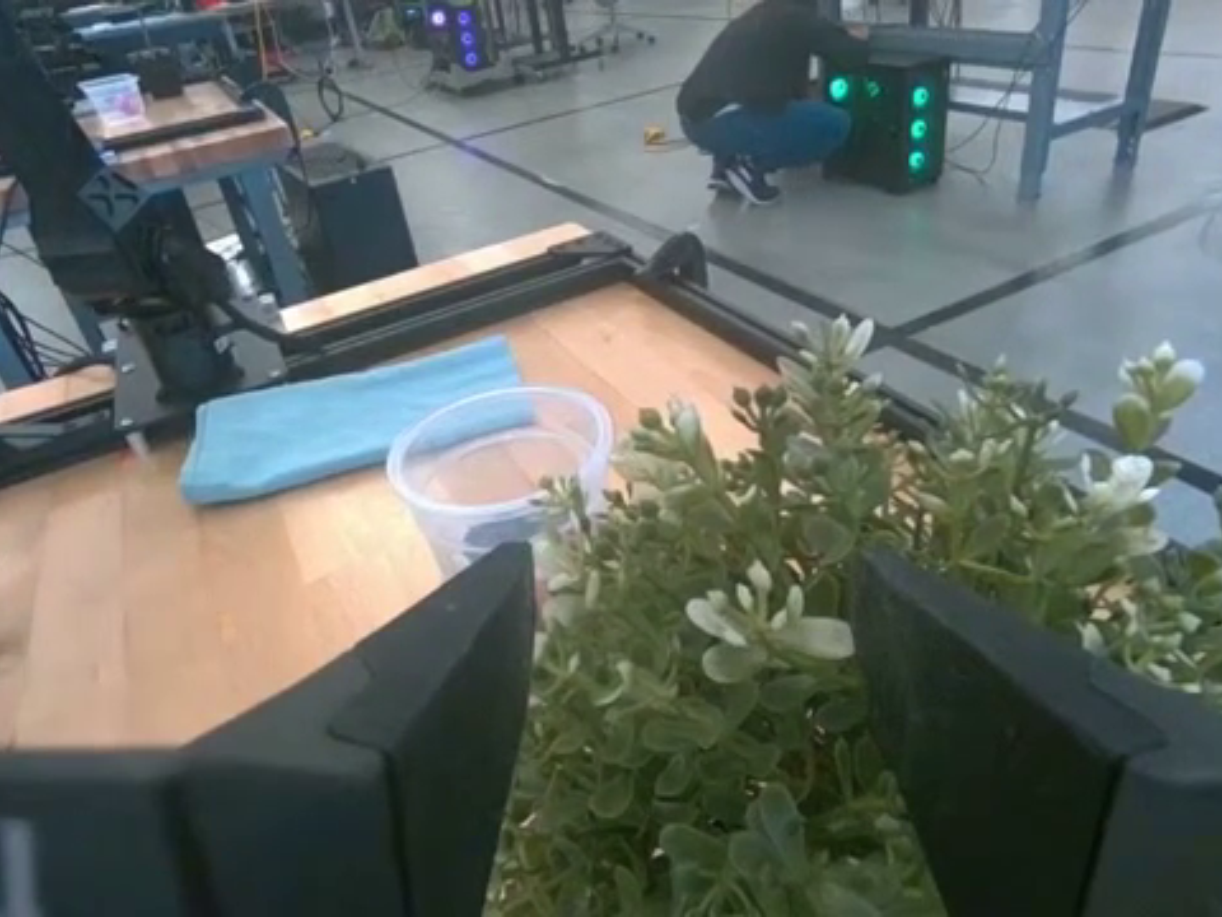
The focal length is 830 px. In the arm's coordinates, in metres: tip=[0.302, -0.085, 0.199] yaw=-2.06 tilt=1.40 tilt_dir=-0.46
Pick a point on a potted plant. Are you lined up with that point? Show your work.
Potted plant: pixel (772, 627)
Where the gripper would land if lowered vertically: (710, 646)
Offset right in the picture ≈ 0.009 m
Offset up in the picture ≈ 0.002 m
Picture right, in the arm's axes = (cos(yaw), sin(yaw)) = (cos(-2.06), sin(-2.06)) = (-0.470, -0.883)
Picture up, in the arm's axes = (-sin(yaw), cos(yaw)) = (0.883, -0.470)
Move = offset right × picture right + offset up × picture up = 0.009 × (-0.470, -0.883) + 0.002 × (0.883, -0.470) = (-0.002, -0.009) m
New position = tip + move = (0.302, -0.085) + (-0.002, -0.009) = (0.300, -0.094) m
Length of the move = √((-0.002)² + (-0.009)²) = 0.009 m
Lined up (within 0.02 m)? 0.009 < 0.02, so yes
